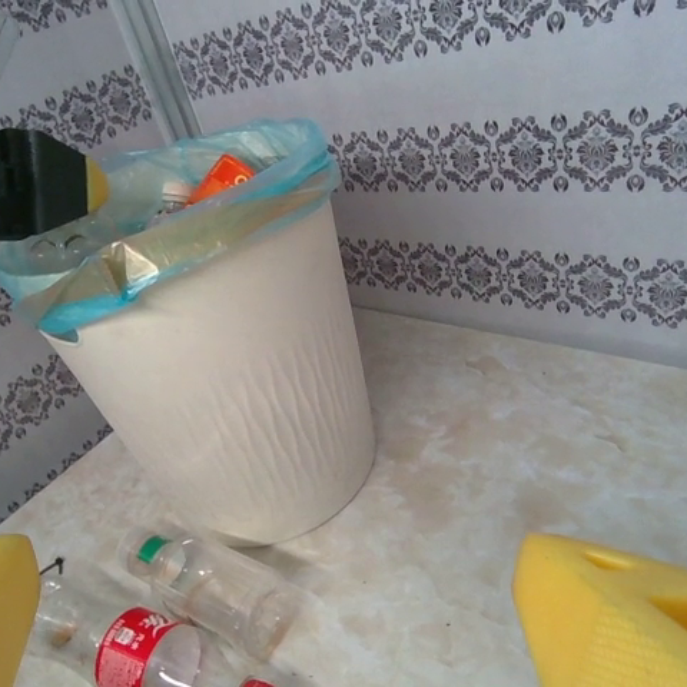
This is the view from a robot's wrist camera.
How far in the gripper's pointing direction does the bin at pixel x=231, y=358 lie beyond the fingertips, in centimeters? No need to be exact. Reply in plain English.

The gripper's remaining advance to be level with the bin at pixel x=231, y=358 is 27 centimeters.

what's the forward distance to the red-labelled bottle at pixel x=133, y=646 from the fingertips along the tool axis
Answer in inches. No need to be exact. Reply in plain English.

For the fingertips to be even with the red-labelled bottle at pixel x=133, y=646, the arm must advance 8 inches.

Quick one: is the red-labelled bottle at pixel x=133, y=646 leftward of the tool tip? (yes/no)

Yes

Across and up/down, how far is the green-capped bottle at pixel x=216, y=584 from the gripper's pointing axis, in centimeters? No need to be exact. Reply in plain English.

The alignment correction needed for the green-capped bottle at pixel x=216, y=584 in the gripper frame is 4 centimeters left and 27 centimeters down.

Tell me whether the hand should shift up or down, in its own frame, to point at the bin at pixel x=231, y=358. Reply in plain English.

In the gripper's frame, pointing straight at the bin at pixel x=231, y=358 requires the gripper to move down.

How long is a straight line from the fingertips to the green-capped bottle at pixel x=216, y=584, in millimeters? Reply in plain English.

The green-capped bottle at pixel x=216, y=584 lies roughly 365 millimeters from the fingertips.

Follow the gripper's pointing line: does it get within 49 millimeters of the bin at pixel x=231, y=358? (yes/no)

No

